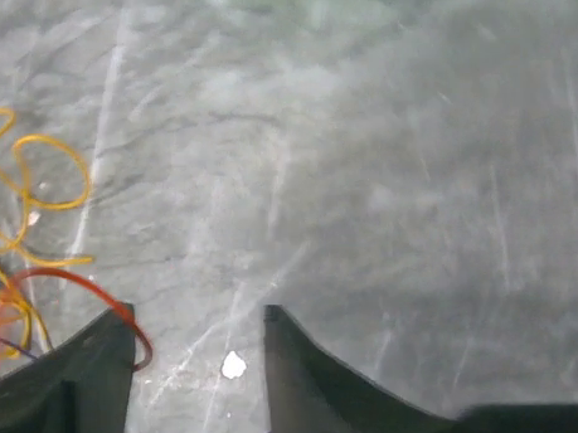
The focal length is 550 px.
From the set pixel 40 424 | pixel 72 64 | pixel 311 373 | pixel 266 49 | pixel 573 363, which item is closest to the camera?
pixel 40 424

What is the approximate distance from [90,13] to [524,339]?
0.631ft

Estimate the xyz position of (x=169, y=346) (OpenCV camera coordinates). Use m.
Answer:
(-0.047, 0.051, 0.207)

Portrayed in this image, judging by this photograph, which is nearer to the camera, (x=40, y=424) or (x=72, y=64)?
(x=40, y=424)

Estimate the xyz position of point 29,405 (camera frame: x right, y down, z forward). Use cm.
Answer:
(-3.7, 2.7, 7.2)

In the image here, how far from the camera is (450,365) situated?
18.0 centimetres

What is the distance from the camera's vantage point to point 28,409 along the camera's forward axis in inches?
2.77

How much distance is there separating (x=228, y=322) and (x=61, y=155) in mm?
97

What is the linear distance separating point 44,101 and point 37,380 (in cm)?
16.3

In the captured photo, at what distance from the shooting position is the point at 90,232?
0.701 feet

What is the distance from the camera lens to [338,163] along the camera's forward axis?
0.612ft

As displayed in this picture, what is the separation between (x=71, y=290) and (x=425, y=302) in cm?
13.9

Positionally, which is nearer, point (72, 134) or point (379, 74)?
point (379, 74)

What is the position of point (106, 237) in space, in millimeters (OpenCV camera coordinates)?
(-73, 8, 212)

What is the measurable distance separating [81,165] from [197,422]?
112 millimetres

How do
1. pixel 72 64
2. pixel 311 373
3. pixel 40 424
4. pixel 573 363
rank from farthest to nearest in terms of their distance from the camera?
1. pixel 72 64
2. pixel 573 363
3. pixel 311 373
4. pixel 40 424

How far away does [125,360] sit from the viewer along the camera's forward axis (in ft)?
0.388

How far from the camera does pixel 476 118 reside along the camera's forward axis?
175 millimetres

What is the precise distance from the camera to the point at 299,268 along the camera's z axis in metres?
0.192

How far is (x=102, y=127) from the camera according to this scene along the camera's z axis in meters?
0.210

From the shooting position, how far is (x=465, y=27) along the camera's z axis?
175mm

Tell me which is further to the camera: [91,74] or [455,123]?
[91,74]

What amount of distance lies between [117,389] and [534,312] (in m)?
0.127
